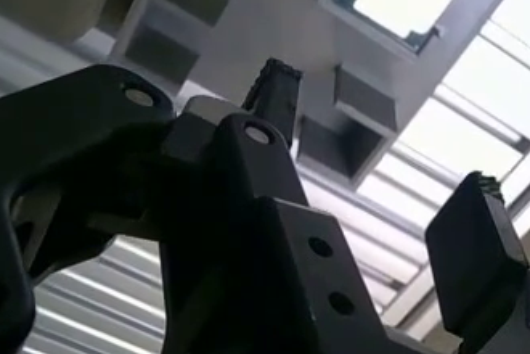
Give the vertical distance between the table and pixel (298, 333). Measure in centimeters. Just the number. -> 24.1
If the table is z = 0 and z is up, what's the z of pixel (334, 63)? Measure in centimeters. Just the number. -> 0.0
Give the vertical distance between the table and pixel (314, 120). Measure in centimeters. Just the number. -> 0.0
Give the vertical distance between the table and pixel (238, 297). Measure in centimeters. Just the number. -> 22.9
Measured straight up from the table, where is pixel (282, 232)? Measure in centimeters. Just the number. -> 22.5
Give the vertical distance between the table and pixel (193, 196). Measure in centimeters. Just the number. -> 20.6
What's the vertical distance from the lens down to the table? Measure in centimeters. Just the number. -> 29.1
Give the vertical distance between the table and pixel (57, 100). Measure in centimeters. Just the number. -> 20.6
